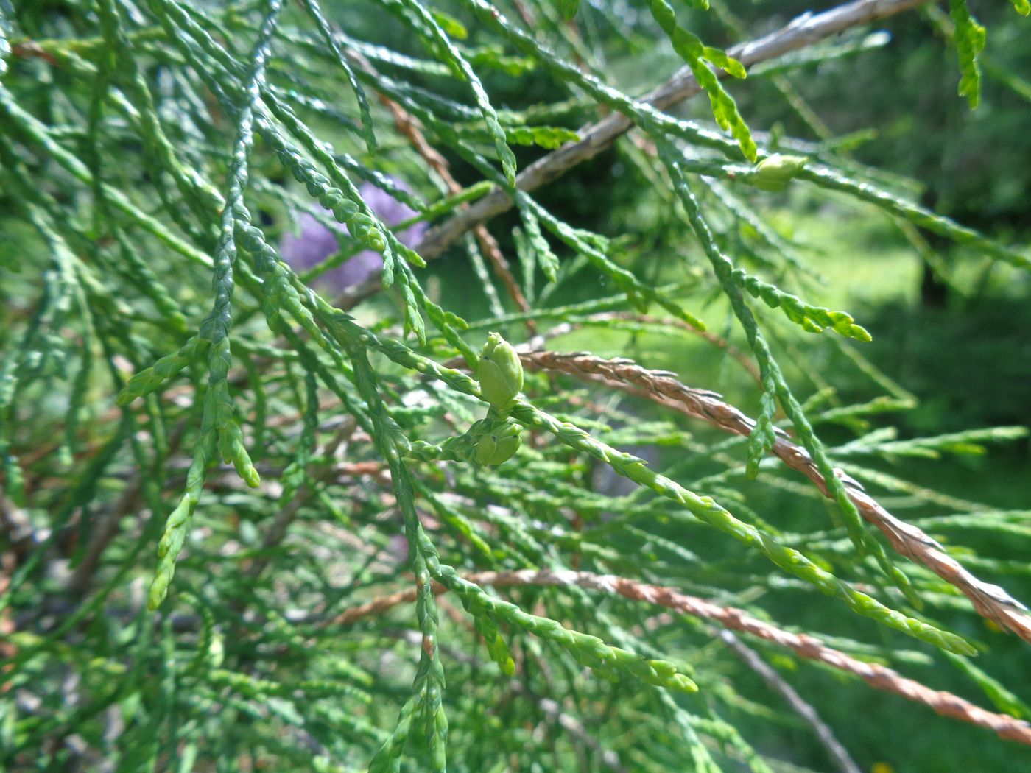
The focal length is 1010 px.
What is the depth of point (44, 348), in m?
0.151
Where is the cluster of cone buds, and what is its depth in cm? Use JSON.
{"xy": [500, 400], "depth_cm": 10.5}
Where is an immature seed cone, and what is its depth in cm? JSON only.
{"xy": [499, 372], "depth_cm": 10.4}
